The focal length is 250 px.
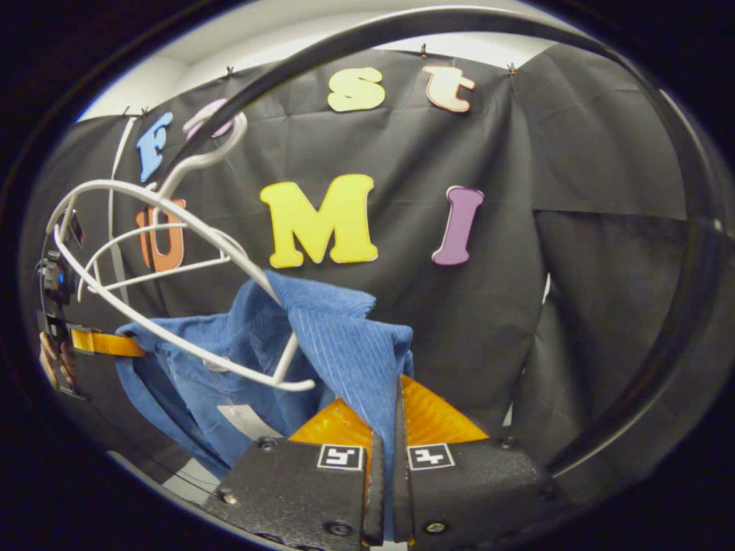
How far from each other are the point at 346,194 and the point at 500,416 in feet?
4.305

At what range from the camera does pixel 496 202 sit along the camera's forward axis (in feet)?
2.229

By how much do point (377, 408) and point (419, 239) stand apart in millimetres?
654

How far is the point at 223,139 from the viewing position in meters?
0.610

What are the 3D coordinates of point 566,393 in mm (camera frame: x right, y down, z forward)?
(647, 443, 507)

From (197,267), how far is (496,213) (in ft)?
3.327

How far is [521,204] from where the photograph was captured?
656 millimetres

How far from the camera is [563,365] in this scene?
0.558 m

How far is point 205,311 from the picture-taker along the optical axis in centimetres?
73.2

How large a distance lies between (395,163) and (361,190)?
13.7cm

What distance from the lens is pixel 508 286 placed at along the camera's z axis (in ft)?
2.380

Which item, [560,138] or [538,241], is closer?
[560,138]

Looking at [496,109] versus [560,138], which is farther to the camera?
[496,109]

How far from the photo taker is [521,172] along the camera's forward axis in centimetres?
63.5

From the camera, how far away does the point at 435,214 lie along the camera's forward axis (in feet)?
2.232

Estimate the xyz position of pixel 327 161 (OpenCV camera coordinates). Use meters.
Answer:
(-0.129, -0.395, 0.668)

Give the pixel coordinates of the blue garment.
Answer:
[323, 344]
